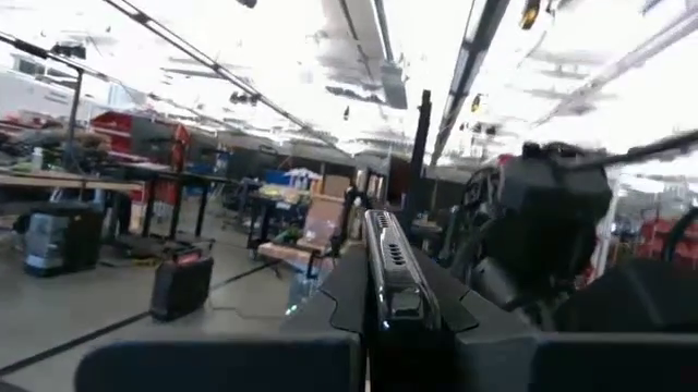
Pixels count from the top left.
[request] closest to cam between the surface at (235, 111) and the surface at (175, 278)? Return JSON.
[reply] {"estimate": "surface at (175, 278)"}
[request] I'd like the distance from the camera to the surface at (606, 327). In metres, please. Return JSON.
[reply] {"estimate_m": 0.18}
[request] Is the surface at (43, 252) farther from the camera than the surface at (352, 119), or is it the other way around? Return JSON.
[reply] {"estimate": "surface at (352, 119)"}
